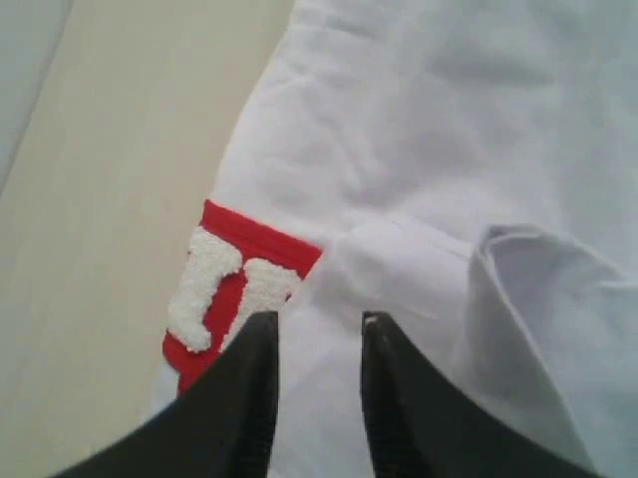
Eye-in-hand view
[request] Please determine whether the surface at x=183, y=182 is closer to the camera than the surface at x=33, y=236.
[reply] yes
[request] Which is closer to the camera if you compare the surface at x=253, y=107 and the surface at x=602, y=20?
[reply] the surface at x=602, y=20
